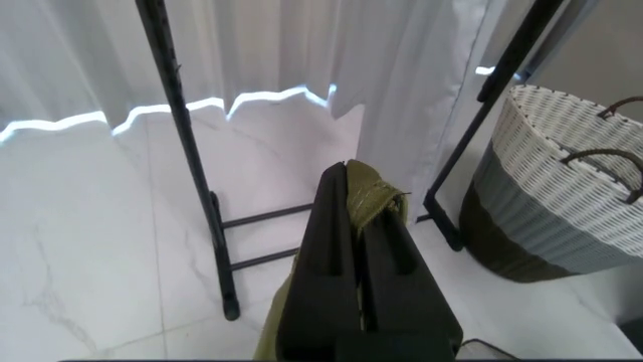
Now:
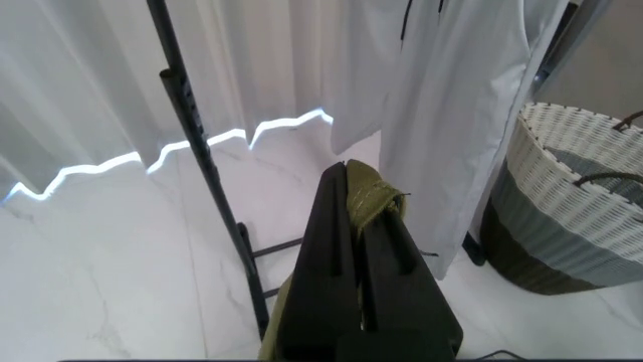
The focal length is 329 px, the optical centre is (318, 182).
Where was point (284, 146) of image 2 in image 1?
[264, 120]
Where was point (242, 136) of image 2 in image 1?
[220, 105]
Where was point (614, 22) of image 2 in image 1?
[596, 25]
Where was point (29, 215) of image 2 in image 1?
out of view
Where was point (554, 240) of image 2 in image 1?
[534, 223]
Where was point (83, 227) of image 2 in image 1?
[32, 186]
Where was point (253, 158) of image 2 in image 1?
[230, 129]
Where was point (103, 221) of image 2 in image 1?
[57, 181]
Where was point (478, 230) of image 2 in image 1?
[458, 214]
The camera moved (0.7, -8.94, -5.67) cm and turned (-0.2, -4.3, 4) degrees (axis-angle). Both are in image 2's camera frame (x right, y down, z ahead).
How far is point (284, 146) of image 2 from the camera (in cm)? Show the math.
Same point in image 1: (264, 120)
Lens distortion: small
Corrected for the turn = (264, 120) rotated by (0.2, 4.3, -4) degrees = (285, 122)
Parallax in y = 122 - 146 = -24 px
Pixels from centre = 122 - 182 = -60 px
Depth = (focal length · move down - pixels from centre · move ahead) / parallax = (329 · (-8.94) - (-60) · (-5.67)) / (-24) = (-2941.26 - 340.2) / (-24) = -3281.46 / (-24) = 136.7 cm
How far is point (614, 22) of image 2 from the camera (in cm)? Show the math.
Same point in image 1: (596, 25)
Lens distortion: small
Corrected for the turn = (596, 25) rotated by (0.2, 4.3, -4) degrees = (629, -9)
Parallax in y = -9 - 22 = -31 px
Pixels from centre = -9 - 182 = -191 px
Depth = (focal length · move down - pixels from centre · move ahead) / parallax = (329 · (-8.94) - (-191) · (-5.67)) / (-31) = (-2941.26 - 1082.97) / (-31) = -4024.23 / (-31) = 129.8 cm
